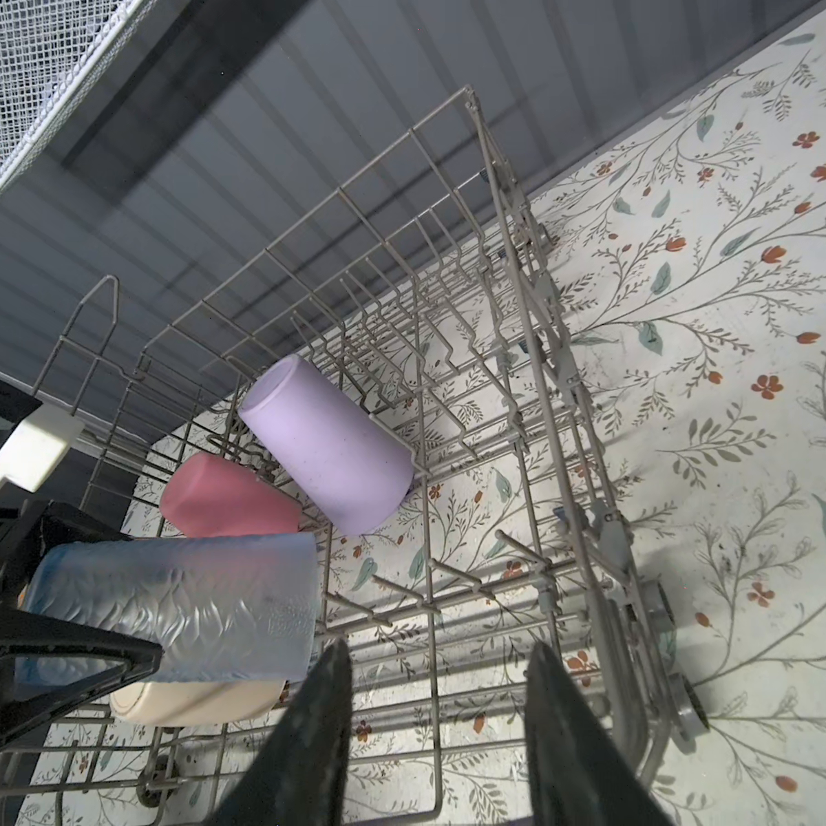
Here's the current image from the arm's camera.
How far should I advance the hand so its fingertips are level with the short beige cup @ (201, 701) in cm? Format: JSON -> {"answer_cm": 13.9}
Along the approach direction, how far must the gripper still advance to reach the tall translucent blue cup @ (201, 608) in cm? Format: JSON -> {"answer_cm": 11.6}
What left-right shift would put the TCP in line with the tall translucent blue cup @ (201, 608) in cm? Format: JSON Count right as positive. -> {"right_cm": -12.5}
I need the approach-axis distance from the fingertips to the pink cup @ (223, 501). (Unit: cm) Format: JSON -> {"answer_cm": 26.0}
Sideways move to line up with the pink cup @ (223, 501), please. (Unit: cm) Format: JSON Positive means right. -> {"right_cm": -18.0}
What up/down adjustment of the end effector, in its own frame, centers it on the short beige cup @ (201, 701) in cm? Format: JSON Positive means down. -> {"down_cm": 22.9}
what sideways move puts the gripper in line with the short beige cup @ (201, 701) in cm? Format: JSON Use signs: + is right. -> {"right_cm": -16.0}
